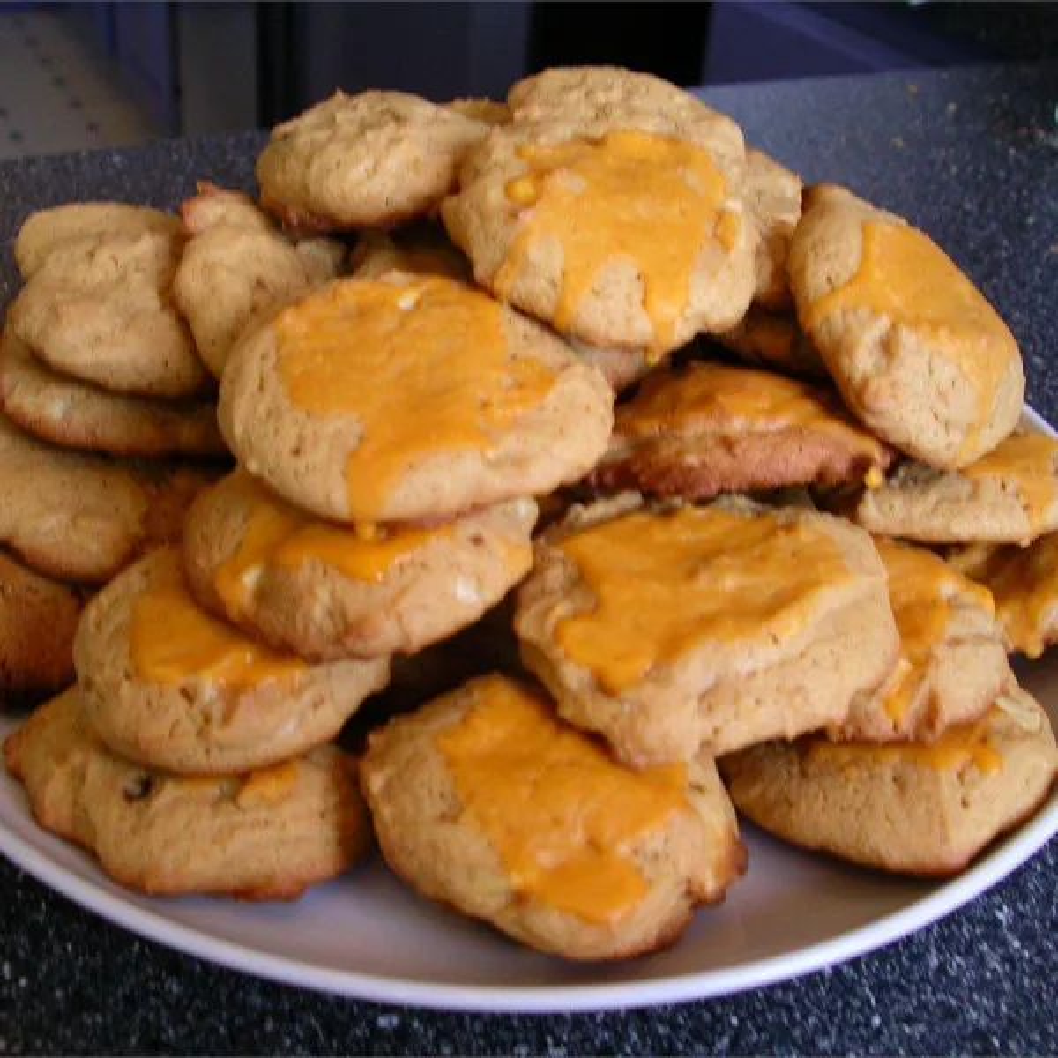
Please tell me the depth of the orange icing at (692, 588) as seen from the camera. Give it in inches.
13.7
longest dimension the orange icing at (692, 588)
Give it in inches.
2.0
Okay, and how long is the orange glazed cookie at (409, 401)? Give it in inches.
2.7
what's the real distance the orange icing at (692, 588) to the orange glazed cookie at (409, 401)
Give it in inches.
2.3
